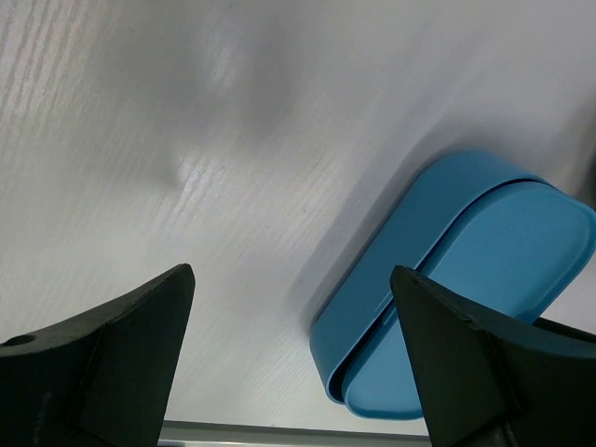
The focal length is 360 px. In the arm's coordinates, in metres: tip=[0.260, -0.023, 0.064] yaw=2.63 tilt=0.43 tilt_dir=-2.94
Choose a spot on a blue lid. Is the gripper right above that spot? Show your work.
Blue lid: at (518, 246)
Going straight down, the gripper lands at: (262, 208)
Error right in the picture ≈ 0.134 m
Error up in the picture ≈ -0.021 m
Picture right, in the arm's axes = (cos(yaw), sin(yaw)) = (cos(2.63), sin(2.63)) = (-0.872, 0.490)
Picture up, in the arm's axes = (-sin(yaw), cos(yaw)) = (-0.490, -0.872)
Move = error right × picture right + error up × picture up = 0.134 × (-0.872, 0.490) + (-0.021) × (-0.490, -0.872) = (-0.107, 0.084) m
Goal = tip + move = (0.260, -0.023) + (-0.107, 0.084) = (0.153, 0.061) m
Length of the move = √((-0.107)² + 0.084²) = 0.136 m
Lined up (within 0.02 m)? 0.136 ≥ 0.02, so no
